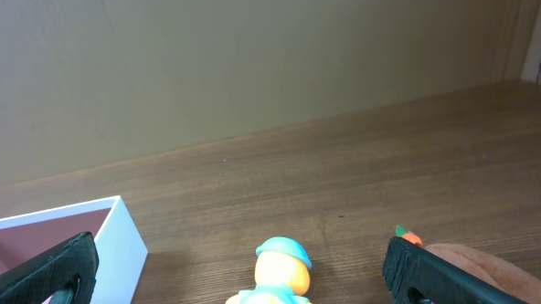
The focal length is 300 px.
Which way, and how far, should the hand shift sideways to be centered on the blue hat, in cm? right: 3.5 centimeters
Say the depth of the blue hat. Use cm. roughly 28.1 centimeters
